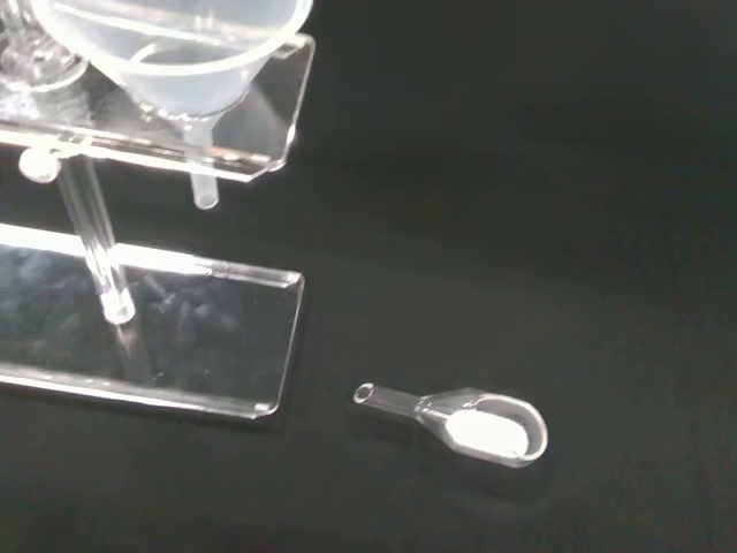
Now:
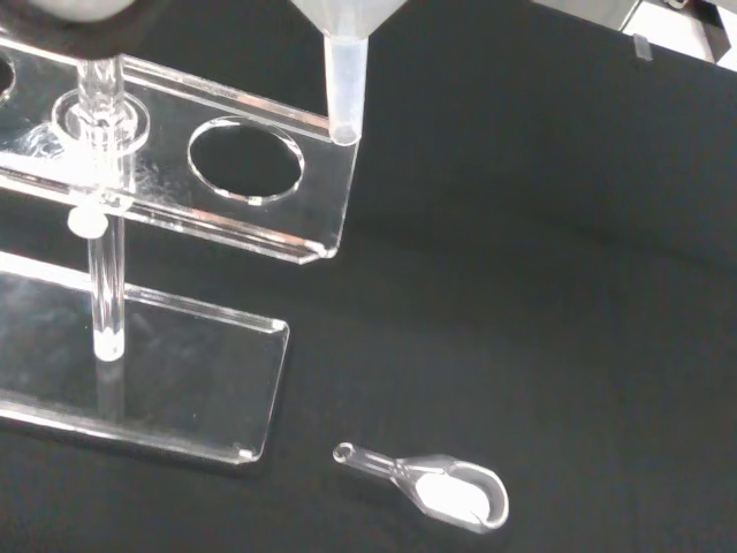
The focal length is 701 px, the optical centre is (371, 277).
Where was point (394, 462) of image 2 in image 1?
[419, 400]
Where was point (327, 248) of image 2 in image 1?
[274, 160]
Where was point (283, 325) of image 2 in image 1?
[298, 277]
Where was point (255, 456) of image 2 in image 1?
[271, 409]
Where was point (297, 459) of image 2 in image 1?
[317, 406]
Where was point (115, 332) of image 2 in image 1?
[120, 293]
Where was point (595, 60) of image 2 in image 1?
out of view
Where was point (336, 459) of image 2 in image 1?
[357, 400]
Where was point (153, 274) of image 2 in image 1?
[162, 236]
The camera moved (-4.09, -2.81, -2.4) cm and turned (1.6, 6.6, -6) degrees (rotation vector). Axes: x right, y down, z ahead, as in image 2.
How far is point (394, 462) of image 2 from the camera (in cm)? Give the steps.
Match in image 1: (419, 400)
Lens distortion: small
Corrected for the turn = (419, 400) rotated by (-1.6, -6.6, 6) degrees = (324, 420)
Parallax in x = 324 - 394 = -70 px
Pixels from centre = 324 - 371 = -47 px
Depth = (focal length · move right - pixels from centre · move ahead) / parallax = (701 · (-4.09) - (-47) · (-2.4)) / (-70) = (-2867.09 - 112.8) / (-70) = -2979.89 / (-70) = 42.6 cm
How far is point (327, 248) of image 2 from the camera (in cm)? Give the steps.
Match in image 1: (274, 160)
Lens distortion: small
Corrected for the turn = (274, 160) rotated by (-1.6, -6.6, 6) degrees = (203, 164)
Parallax in x = 203 - 327 = -124 px
Pixels from centre = 203 - 371 = -168 px
Depth = (focal length · move right - pixels from centre · move ahead) / parallax = (701 · (-4.09) - (-168) · (-2.4)) / (-124) = (-2867.09 - 403.2) / (-124) = -3270.29 / (-124) = 26.4 cm
